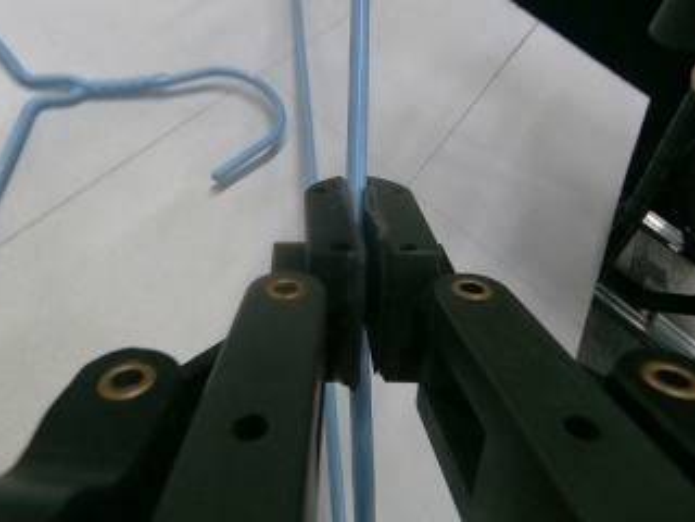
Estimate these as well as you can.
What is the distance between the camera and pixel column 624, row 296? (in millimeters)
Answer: 1366
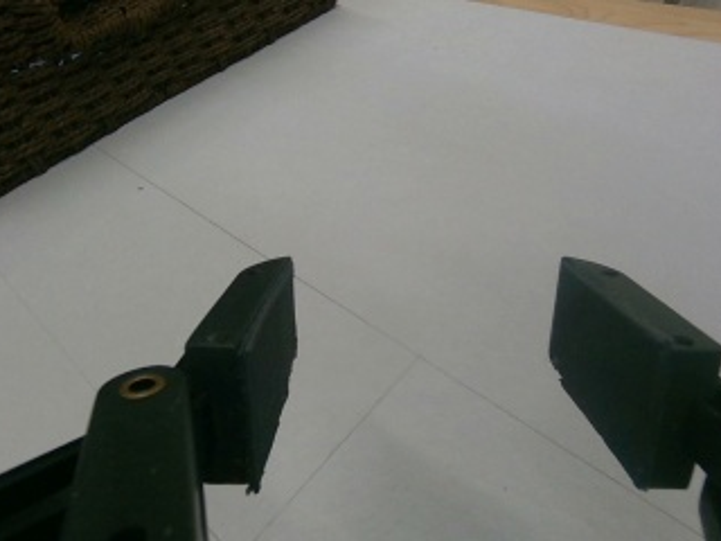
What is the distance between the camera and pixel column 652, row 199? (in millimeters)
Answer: 225
